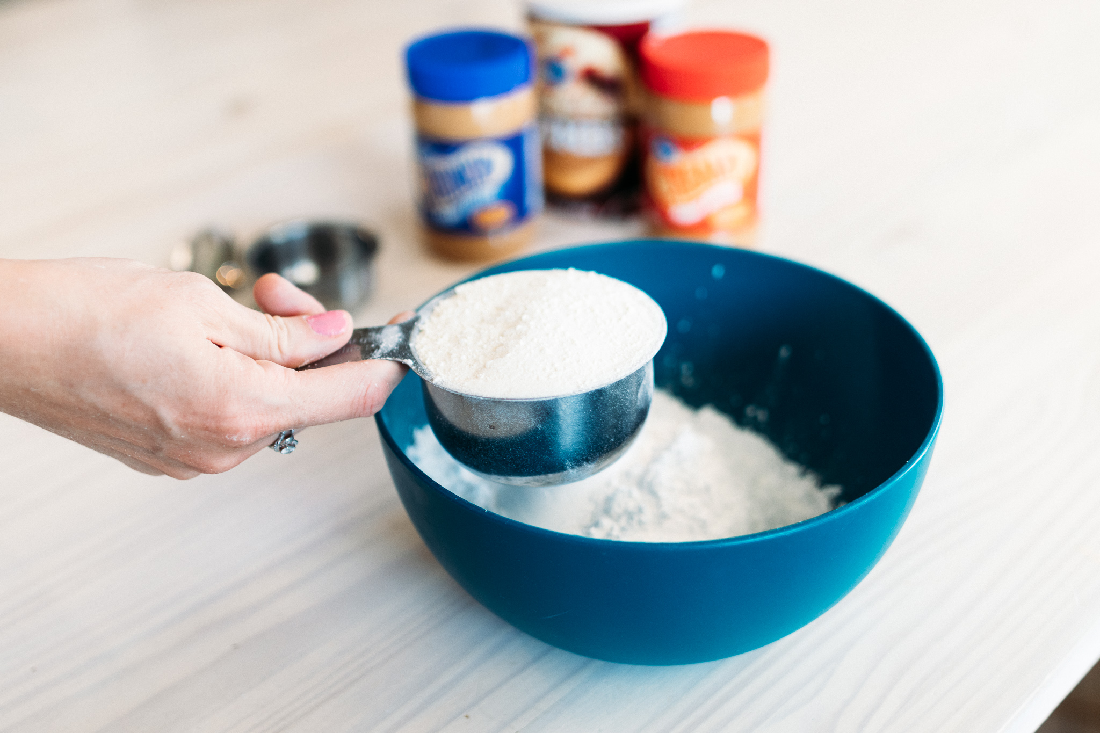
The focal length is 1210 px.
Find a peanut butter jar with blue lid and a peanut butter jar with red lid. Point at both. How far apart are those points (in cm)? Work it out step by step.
Peanut butter jar with blue lid: at (475, 142), depth ≈ 67.8 cm
Peanut butter jar with red lid: at (703, 134), depth ≈ 67.0 cm
Difference in the image plane ≈ 12.7 cm
Depth difference = 67.8 − 67.0 = 0.8 cm
Total distance = √(difference in the image plane² + depth difference²) = √(12.7² + 0.8²) = 12.7 cm
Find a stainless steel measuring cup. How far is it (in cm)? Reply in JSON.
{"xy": [516, 422], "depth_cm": 48.8}
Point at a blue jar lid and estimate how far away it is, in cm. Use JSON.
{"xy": [468, 65], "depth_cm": 67.4}
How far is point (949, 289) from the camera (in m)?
0.69
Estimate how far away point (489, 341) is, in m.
0.51
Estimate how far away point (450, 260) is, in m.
0.73
